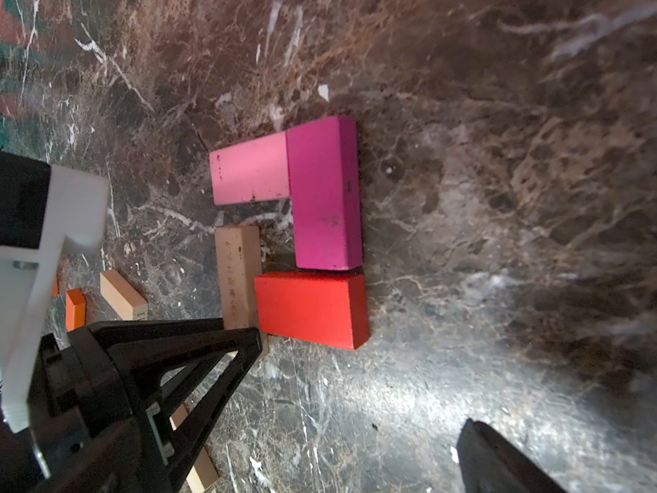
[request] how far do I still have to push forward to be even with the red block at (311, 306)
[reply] 6.5 centimetres.
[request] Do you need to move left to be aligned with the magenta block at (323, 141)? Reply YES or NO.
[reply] NO.
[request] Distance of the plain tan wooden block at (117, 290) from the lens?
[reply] 31.5 centimetres.
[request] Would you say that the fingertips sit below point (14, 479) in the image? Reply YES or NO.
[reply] NO.
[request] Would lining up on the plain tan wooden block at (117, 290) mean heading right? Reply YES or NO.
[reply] NO.
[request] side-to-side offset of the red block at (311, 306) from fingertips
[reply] Right: 0.7 centimetres.
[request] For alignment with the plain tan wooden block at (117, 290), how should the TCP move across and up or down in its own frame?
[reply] Left: 17.3 centimetres, down: 8.4 centimetres.
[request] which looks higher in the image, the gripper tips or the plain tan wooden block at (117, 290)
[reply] The plain tan wooden block at (117, 290).
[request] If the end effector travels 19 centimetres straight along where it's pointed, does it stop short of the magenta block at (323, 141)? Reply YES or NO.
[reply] NO.
